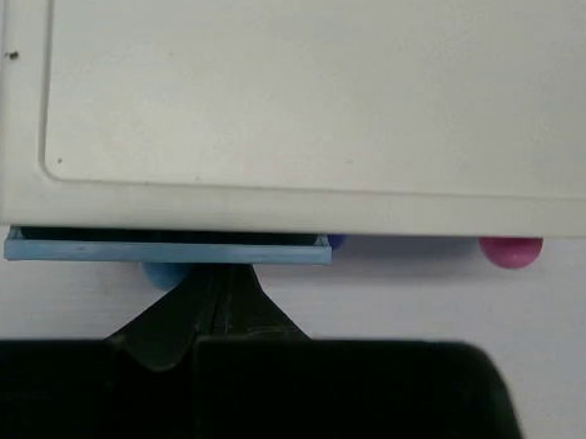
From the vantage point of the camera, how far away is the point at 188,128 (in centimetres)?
11.0

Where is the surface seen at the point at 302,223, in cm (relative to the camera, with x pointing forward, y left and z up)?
(11.6, -0.2, -0.1)

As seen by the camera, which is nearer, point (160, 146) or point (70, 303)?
point (160, 146)

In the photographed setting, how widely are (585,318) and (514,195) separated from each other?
0.243m

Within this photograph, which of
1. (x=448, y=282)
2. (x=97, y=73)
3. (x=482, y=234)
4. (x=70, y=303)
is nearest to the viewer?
(x=97, y=73)

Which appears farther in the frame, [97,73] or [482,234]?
[482,234]

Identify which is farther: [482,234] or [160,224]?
[482,234]

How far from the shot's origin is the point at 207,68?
0.112 meters

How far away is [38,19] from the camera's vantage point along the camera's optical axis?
0.102 m

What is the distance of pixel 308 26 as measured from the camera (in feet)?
0.386

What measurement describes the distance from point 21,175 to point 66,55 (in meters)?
0.029

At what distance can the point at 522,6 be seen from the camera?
0.132 metres

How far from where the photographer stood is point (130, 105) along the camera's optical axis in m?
0.107

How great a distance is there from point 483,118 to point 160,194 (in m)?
0.083

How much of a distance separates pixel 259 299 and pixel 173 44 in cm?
6.1

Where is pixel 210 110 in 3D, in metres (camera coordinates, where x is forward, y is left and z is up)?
(0.112, 0.019, 0.025)

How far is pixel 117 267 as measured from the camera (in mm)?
256

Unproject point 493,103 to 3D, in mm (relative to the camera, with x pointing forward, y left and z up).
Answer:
(130, -51, 30)

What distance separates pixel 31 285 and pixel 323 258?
0.190 metres

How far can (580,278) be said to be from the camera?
0.326 m

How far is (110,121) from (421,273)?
23.2cm

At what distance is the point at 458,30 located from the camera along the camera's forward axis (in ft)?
0.418

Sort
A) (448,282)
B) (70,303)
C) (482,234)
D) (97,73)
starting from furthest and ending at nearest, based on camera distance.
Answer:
(448,282)
(70,303)
(482,234)
(97,73)
